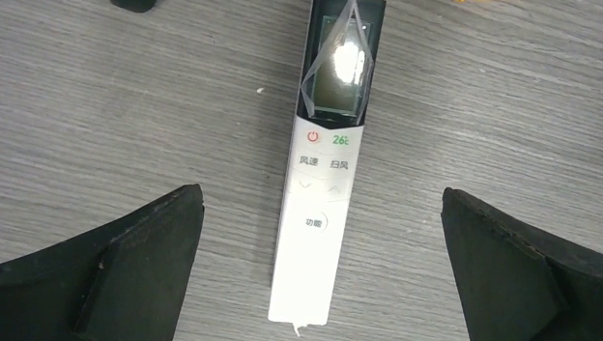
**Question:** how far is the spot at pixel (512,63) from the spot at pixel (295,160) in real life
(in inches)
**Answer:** 4.5 in

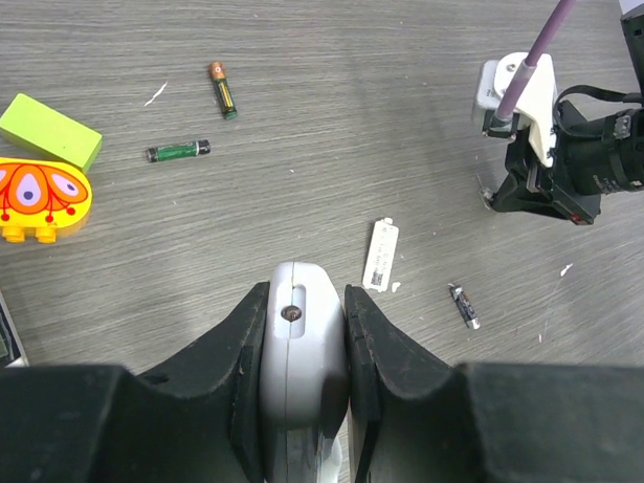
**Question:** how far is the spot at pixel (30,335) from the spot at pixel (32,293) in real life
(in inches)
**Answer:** 1.0 in

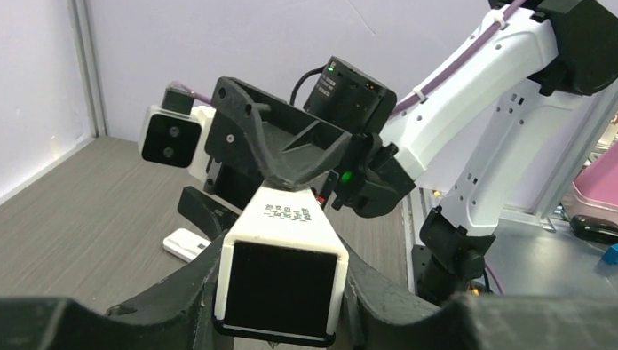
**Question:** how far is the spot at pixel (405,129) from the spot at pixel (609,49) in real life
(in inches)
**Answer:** 8.0 in

